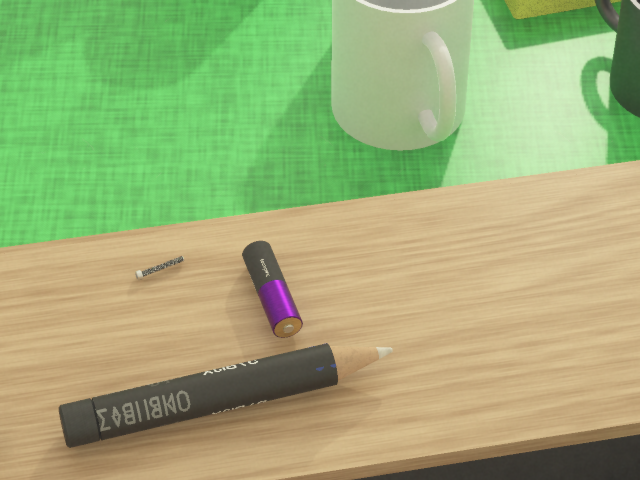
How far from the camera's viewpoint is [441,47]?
106.4 cm

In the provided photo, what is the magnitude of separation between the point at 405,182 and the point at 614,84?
0.529 feet

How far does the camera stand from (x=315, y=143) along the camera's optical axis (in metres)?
1.147

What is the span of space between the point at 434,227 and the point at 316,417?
5.07 inches

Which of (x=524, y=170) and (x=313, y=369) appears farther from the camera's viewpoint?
(x=524, y=170)

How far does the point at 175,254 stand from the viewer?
33.72 inches

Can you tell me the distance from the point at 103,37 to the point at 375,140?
0.692 ft

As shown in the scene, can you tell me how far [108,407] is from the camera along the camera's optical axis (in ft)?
2.524

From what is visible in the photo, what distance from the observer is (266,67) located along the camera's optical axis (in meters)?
1.197

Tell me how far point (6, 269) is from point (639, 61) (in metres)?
0.468

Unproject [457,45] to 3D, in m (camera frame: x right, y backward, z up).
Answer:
(0.084, -1.099, 0.119)

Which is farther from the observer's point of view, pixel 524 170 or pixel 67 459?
pixel 524 170

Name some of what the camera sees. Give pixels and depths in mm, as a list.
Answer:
- mug [400, 69]: 1094 mm
- bolt [158, 268]: 846 mm

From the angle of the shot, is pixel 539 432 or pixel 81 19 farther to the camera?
pixel 81 19

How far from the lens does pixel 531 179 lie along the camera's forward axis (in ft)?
2.925

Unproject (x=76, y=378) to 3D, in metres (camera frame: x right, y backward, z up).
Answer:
(-0.109, -0.804, -0.062)

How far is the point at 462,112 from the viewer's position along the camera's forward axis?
1156 mm

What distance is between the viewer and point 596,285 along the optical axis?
843mm
